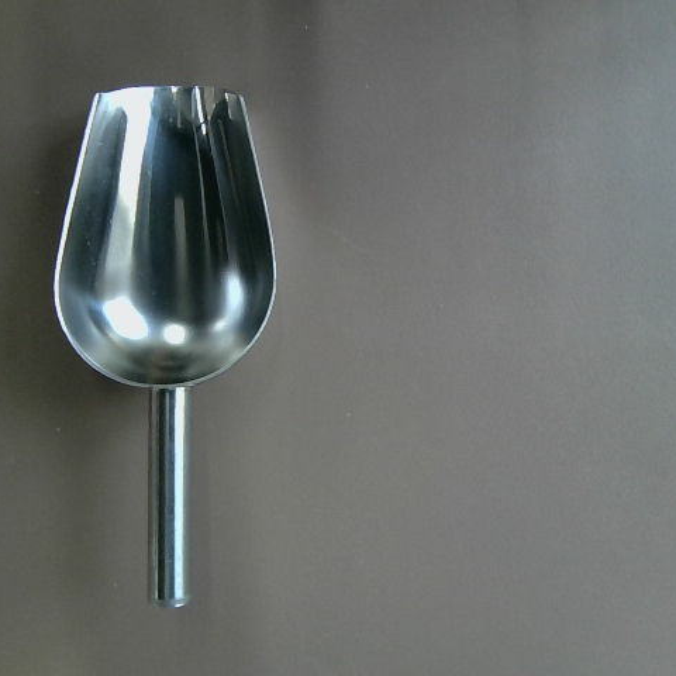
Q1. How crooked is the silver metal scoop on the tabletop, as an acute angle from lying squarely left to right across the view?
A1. around 90°

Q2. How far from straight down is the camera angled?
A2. around 4°

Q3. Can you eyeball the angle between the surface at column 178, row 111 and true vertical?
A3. around 85°

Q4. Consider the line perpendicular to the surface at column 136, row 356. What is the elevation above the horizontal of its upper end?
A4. around 57°

